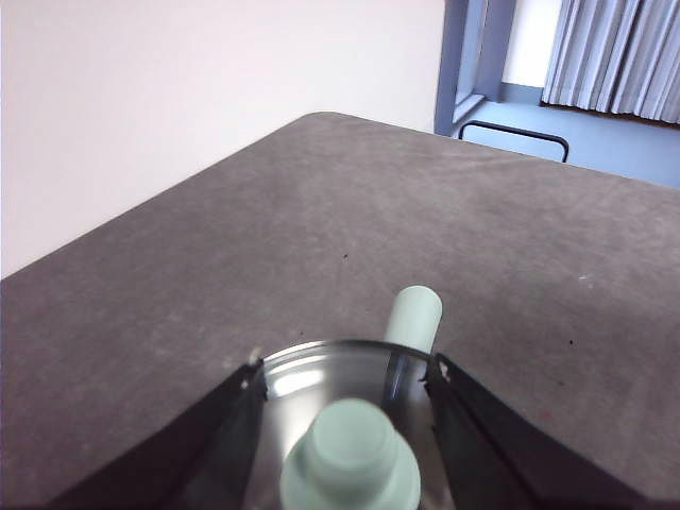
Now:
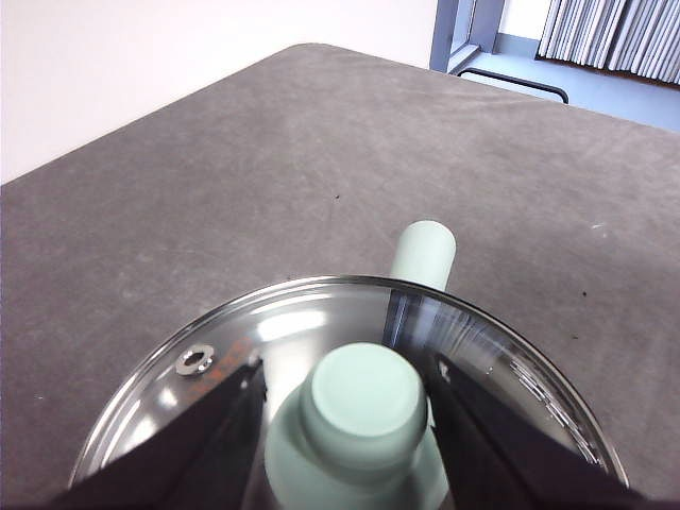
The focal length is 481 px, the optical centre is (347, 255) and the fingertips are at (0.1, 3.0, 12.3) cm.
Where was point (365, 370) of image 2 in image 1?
[352, 420]
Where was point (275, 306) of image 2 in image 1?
[288, 367]
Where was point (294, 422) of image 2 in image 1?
[302, 460]
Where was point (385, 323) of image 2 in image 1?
[385, 378]
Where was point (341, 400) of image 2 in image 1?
[333, 441]
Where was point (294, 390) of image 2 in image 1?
[302, 437]
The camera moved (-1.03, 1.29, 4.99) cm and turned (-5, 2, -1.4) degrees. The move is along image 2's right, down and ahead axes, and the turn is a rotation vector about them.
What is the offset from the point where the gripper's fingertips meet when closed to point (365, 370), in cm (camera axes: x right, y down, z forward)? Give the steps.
In image 1: (352, 420)
Lens distortion: small
With the camera's turn undone = (352, 420) rotated by (5, -2, 1.4) degrees = (332, 374)
Parallax in x = 332 − 365 = -33 px
Pixels from centre = 332 − 347 = -15 px
Depth = (focal length × move right − pixels from centre × move ahead) ÷ parallax = (481 × (-1.03) − (-15) × 4.99) ÷ (-33) = (-495.43 − (-74.85)) ÷ (-33) = -420.58 ÷ (-33) = 12.7 cm
Right of the camera = (x − centre x) × depth ÷ focal length = (365 − 347) × 12.7 ÷ 481 = 0.5 cm
Down from the camera = (y − centre y) × depth ÷ focal length = (370 − 255) × 12.7 ÷ 481 = 3.0 cm
From the fingertips = (right, down, depth) − fingertips = (0.5, 3.0, 12.7) − (0.1, 3.0, 12.3) = (0.4, 0.0, 0.4) cm
Is that point where the fingertips would close? yes
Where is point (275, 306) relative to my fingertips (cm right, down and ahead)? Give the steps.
In image 1: (288, 367)
Lens distortion: small
With the camera's turn undone = (288, 367) rotated by (5, -2, 1.4) degrees = (270, 322)
Parallax in y = 322 − 306 = 16 px
Pixels from centre = 322 − 255 = 67 px
Depth = (focal length × move down − pixels from centre × move ahead) ÷ parallax = (481 × 1.29 − 67 × 4.99) ÷ 16 = (620.49 − 334.33) ÷ 16 = 286.16 ÷ 16 = 17.9 cm
Right of the camera = (x − centre x) × depth ÷ focal length = (275 − 347) × 17.9 ÷ 481 = -2.7 cm
Down from the camera = (y − centre y) × depth ÷ focal length = (306 − 255) × 17.9 ÷ 481 = 1.9 cm
From the fingertips = (right, down, depth) − fingertips = (-2.7, 1.9, 17.9) − (0.1, 3.0, 12.3) = (-2.8, -1.1, 5.6) cm
Is that point where the fingertips would close? no
